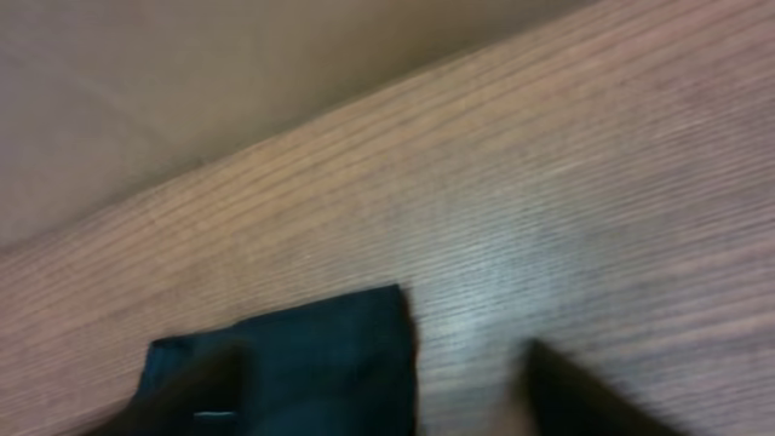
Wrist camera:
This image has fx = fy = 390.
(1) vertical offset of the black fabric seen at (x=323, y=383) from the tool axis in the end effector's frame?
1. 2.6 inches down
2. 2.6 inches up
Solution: 1
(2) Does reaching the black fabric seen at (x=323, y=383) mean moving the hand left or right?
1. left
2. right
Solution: 1
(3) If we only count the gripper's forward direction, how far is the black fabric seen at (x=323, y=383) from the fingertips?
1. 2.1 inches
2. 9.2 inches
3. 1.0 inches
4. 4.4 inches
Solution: 1
